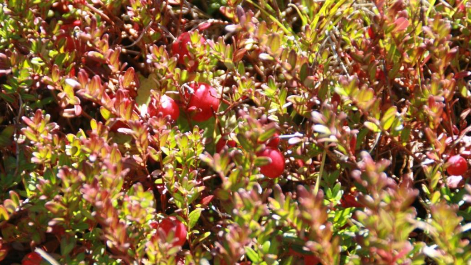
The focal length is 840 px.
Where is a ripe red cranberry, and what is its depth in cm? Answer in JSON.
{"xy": [183, 47], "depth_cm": 34.2}
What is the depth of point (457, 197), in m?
0.309
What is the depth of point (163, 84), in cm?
32.9
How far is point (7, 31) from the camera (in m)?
0.337
